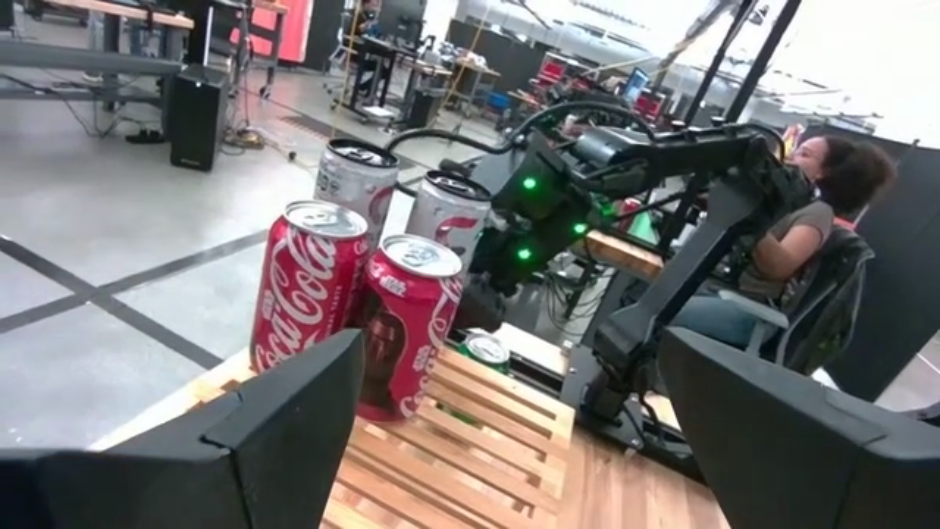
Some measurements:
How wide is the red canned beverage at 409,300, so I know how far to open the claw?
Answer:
Roughly 60 mm.
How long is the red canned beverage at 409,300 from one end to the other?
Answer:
Roughly 128 mm.
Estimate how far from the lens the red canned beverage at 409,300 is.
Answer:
Roughly 284 mm.
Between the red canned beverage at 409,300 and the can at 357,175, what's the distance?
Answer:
Roughly 114 mm.
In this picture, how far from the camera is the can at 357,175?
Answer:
Roughly 344 mm.
